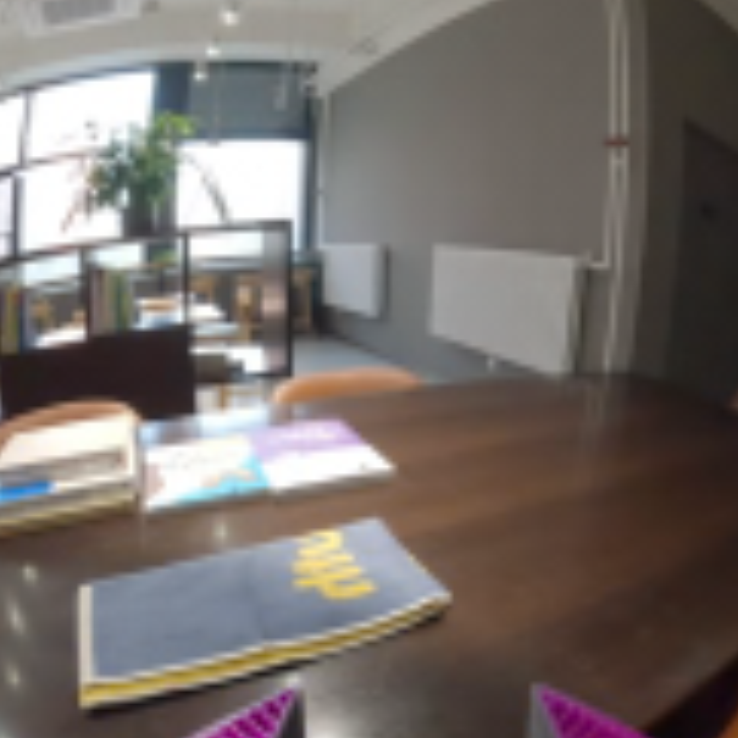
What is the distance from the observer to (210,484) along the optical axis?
0.742 m

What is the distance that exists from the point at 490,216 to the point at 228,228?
6.812ft

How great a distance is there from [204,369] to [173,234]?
516 mm

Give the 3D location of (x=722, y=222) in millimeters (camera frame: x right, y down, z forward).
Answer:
(2068, -1019, 2628)

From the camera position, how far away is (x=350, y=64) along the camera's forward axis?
510.8 centimetres

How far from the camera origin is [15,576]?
0.520m

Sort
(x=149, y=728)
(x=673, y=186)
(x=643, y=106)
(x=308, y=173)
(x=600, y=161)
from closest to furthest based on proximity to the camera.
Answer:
(x=149, y=728), (x=643, y=106), (x=673, y=186), (x=600, y=161), (x=308, y=173)

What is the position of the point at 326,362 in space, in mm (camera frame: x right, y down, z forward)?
(-403, -71, 5056)

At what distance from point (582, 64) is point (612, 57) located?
0.255 meters

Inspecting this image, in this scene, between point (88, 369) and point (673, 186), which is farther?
point (673, 186)

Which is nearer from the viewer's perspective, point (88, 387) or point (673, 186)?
point (88, 387)

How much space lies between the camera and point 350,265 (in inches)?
215.90

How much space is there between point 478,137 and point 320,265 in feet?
10.369

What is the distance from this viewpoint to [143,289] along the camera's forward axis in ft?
17.581

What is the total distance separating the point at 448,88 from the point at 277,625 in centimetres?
410.9

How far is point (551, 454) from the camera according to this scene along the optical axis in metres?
0.905

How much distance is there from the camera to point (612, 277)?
2.514 metres

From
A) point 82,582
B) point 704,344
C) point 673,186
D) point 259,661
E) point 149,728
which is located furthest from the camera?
point 704,344

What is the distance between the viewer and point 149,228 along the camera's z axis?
1.776 metres

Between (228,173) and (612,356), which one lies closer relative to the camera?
(612,356)

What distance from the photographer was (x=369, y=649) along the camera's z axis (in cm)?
43.7

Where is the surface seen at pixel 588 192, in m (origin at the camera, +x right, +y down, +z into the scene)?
(1.144, -1.017, 2.624)

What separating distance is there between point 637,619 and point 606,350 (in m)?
2.347
